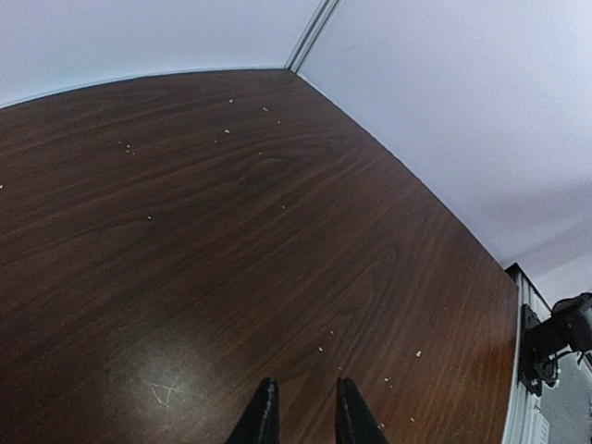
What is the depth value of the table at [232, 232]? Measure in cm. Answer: 29.2
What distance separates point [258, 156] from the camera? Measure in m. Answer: 0.385
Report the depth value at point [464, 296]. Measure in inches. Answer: 16.5
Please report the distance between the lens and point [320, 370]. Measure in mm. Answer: 245
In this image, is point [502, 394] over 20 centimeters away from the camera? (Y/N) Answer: Y
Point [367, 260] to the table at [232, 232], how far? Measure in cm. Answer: 16.2
